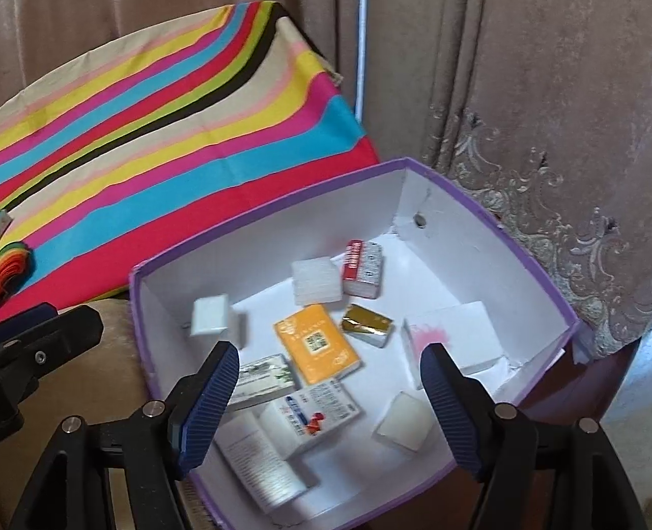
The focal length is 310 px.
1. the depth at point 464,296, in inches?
12.8 in.
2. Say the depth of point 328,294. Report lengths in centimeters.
30.4 cm.
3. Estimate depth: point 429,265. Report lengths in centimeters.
36.3 cm.
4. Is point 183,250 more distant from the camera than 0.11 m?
Yes.
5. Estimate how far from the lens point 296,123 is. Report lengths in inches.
14.7 in.
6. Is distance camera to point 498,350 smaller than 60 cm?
Yes.
